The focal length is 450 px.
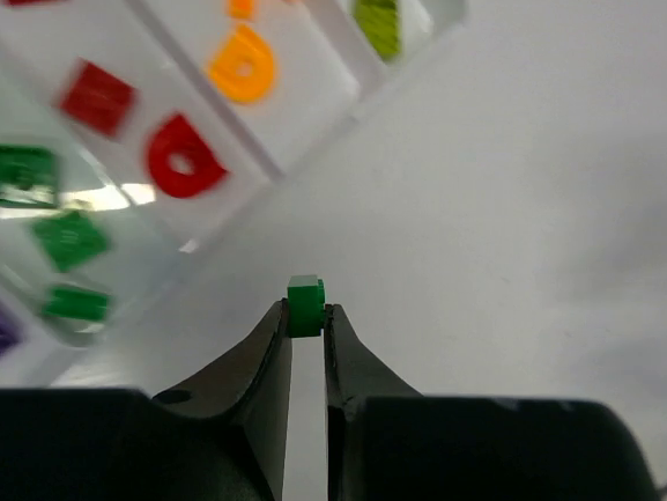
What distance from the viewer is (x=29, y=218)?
0.26m

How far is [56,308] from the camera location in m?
0.25

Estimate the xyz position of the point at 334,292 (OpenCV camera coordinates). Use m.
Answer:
(0.001, 0.032, 0.344)

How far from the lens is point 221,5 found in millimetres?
298

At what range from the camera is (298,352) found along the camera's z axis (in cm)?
33.4

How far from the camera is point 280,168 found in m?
0.32

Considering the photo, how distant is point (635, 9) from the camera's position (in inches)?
18.56

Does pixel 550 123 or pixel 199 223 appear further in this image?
pixel 550 123

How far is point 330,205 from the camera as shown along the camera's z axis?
340 mm

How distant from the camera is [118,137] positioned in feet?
0.90

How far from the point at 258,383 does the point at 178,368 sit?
0.795ft

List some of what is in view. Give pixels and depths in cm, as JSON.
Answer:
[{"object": "small green lego", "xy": [306, 293], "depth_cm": 13.8}, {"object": "white tray", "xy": [133, 46], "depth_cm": 27.8}]

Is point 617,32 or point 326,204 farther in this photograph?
point 617,32

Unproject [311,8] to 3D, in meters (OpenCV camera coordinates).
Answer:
(-0.016, -0.171, 0.320)

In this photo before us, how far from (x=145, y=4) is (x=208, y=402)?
292 millimetres

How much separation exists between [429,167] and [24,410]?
366mm

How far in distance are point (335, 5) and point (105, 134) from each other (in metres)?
0.17
